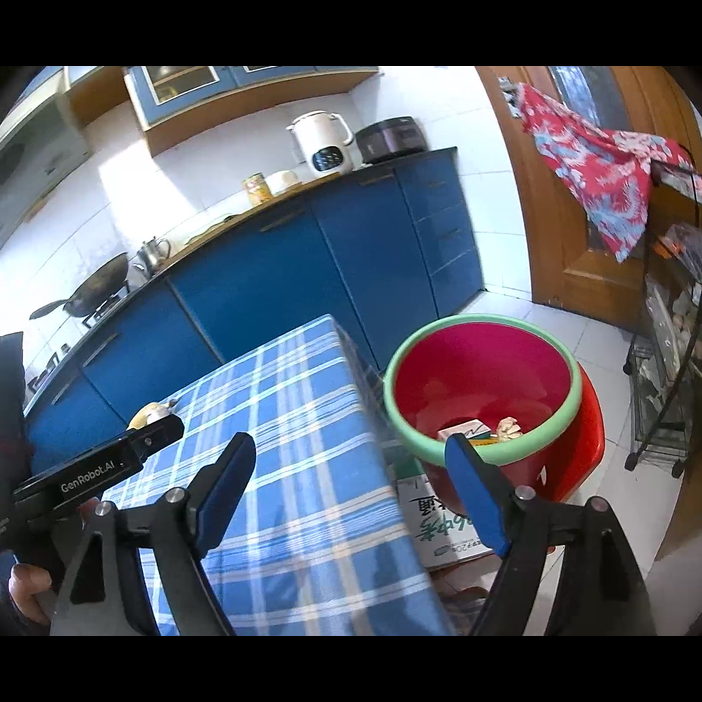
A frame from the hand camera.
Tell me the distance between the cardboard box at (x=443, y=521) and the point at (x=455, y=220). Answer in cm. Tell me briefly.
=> Best guess: 120.0 cm.
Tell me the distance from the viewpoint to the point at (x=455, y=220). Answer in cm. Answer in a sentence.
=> The point at (x=455, y=220) sits about 113.7 cm away.
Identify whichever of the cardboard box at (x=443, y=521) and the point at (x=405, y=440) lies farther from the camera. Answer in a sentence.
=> The cardboard box at (x=443, y=521) lies farther out.
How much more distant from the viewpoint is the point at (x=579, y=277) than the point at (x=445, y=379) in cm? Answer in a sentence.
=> The point at (x=579, y=277) is 42.0 cm farther back.
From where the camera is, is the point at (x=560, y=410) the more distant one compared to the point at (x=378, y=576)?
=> yes
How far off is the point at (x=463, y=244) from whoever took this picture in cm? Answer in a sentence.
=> The camera is 120.9 cm from the point at (x=463, y=244).
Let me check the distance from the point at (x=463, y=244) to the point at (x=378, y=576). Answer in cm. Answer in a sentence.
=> They're about 134.9 cm apart.
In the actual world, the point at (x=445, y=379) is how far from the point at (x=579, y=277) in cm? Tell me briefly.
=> Somewhere around 97.1 cm.
